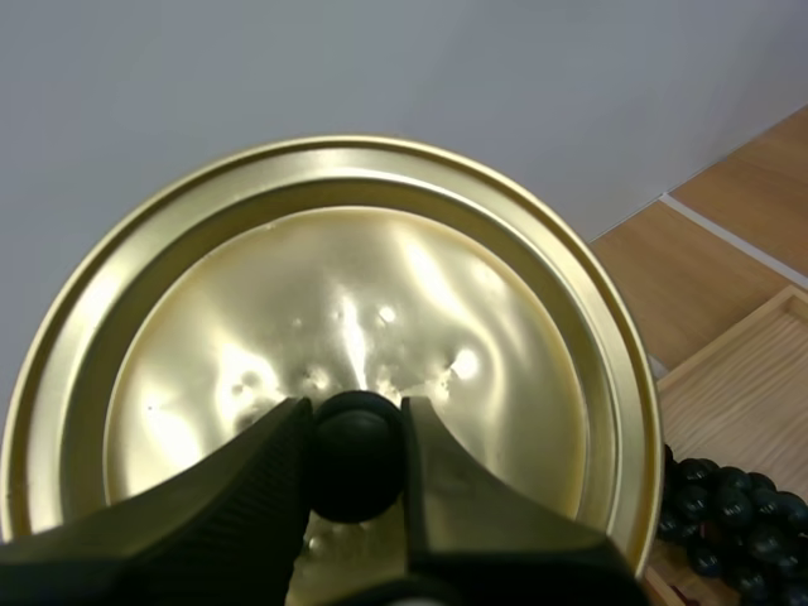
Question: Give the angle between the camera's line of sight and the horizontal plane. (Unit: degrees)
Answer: 52

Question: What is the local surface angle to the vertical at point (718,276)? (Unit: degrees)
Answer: 90

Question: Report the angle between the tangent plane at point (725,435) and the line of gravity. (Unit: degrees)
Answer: 90

